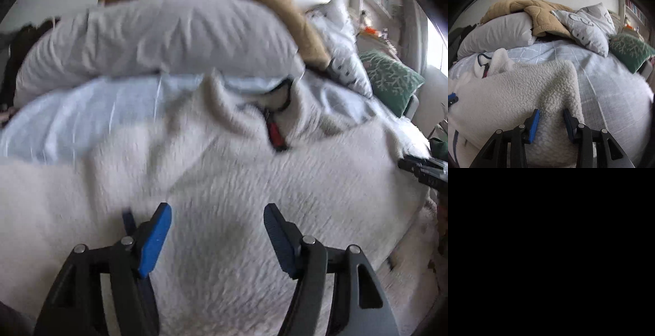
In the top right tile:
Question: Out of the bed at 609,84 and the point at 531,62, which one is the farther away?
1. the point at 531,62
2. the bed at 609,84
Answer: 1

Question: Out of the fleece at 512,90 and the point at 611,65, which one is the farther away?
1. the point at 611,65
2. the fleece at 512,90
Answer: 1

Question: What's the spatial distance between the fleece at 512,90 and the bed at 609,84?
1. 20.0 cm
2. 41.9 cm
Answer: 1

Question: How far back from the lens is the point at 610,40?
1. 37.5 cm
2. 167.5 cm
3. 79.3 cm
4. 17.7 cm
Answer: 1

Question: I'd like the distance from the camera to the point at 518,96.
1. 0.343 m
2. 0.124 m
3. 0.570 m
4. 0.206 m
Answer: 2

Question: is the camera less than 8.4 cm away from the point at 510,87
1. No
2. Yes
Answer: 1

